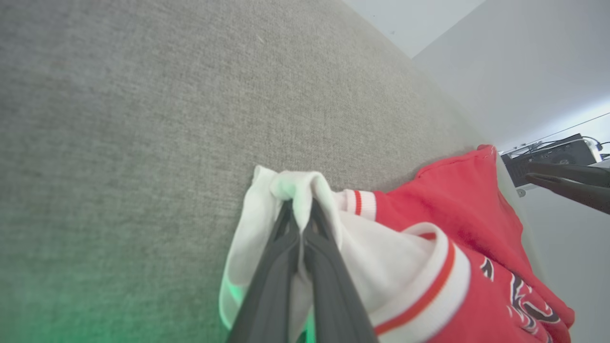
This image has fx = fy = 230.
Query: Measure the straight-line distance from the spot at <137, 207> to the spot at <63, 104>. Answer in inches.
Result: Roughly 1.4 inches
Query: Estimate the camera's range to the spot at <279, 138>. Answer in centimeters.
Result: Roughly 10.0 centimeters
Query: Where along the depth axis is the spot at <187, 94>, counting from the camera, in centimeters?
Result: Roughly 8.4 centimeters
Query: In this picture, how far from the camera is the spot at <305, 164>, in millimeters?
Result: Roughly 104 millimeters
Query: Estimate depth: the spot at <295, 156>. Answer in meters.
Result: Roughly 0.102 meters
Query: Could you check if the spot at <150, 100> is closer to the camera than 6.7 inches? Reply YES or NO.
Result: YES
